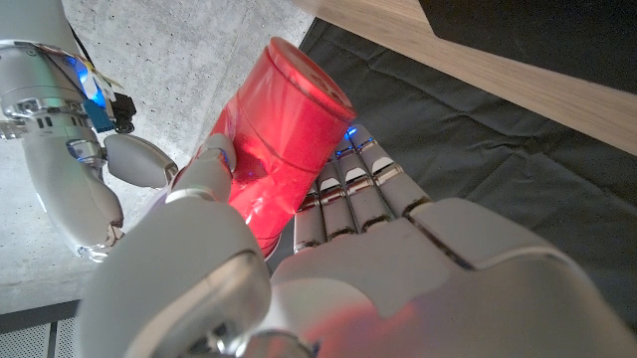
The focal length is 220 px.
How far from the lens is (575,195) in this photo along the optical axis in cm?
37.6

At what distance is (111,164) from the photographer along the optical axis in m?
0.202

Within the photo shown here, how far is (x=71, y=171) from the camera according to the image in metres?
0.182

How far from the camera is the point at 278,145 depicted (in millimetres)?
97

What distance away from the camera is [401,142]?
0.574 metres

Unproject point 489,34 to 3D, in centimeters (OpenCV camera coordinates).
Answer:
(13.3, -10.5, 16.8)

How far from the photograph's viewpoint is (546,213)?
1.303 feet

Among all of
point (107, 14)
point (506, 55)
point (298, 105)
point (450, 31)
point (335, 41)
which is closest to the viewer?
point (298, 105)

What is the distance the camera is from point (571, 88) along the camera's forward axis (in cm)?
29.1

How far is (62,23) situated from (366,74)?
60.9 cm

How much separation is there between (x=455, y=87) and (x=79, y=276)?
1333mm

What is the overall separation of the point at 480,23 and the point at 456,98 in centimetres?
39.2

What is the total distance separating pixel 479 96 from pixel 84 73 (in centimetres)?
63.5

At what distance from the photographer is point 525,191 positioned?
1.369ft

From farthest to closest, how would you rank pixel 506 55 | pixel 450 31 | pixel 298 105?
pixel 450 31
pixel 506 55
pixel 298 105

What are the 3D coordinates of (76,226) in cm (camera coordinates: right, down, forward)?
(-18.9, 3.0, 17.7)

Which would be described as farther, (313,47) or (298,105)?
(313,47)

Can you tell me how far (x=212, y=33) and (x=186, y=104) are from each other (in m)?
0.216

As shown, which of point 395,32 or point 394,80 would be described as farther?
point 394,80

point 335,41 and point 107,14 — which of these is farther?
point 335,41

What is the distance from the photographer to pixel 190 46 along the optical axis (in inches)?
25.33

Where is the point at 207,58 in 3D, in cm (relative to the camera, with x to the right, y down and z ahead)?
(-32.9, -36.2, 68.9)

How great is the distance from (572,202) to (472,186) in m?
0.142
